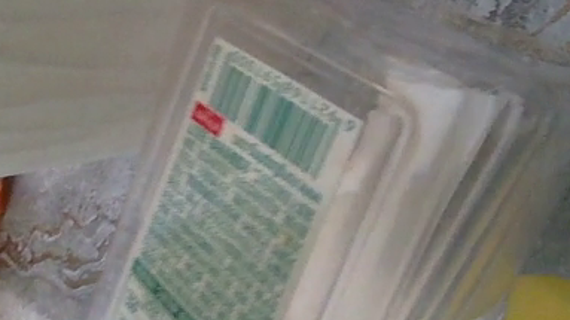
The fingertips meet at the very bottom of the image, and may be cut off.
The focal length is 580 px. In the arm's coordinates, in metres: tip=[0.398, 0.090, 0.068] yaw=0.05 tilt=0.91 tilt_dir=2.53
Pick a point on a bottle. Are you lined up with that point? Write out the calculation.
Bottle: pixel (317, 224)
Where the gripper would land, going straight down: (236, 310)
Offset right in the picture ≈ 0.025 m
Offset up in the picture ≈ 0.018 m
Picture right, in the arm's axes = (cos(yaw), sin(yaw)) = (cos(0.05), sin(0.05)) = (0.999, 0.050)
Picture up, in the arm's axes = (-sin(yaw), cos(yaw)) = (-0.050, 0.999)
Move = offset right × picture right + offset up × picture up = 0.025 × (0.999, 0.050) + 0.018 × (-0.050, 0.999) = (0.024, 0.019) m
Goal = tip + move = (0.398, 0.090) + (0.024, 0.019) = (0.422, 0.109) m
Length of the move = √(0.024² + 0.019²) = 0.031 m
Lined up (within 0.02 m)? 0.031 ≥ 0.02, so no
